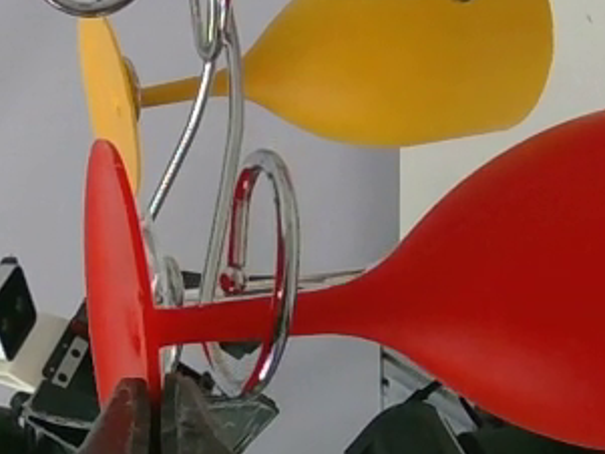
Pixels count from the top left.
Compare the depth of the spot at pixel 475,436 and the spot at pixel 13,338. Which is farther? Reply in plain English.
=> Of the spot at pixel 475,436 and the spot at pixel 13,338, the camera is farther from the spot at pixel 475,436.
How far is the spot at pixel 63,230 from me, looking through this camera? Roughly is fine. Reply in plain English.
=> The spot at pixel 63,230 lies at roughly 84 cm from the camera.
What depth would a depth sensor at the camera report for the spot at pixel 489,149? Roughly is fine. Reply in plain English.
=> The spot at pixel 489,149 sits 74 cm from the camera.
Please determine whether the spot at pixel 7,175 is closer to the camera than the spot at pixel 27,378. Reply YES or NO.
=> NO.
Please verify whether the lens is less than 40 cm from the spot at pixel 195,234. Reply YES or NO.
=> NO.
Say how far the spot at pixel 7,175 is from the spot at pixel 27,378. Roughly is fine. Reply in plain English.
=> The straight-line distance between the spot at pixel 7,175 and the spot at pixel 27,378 is 41 cm.
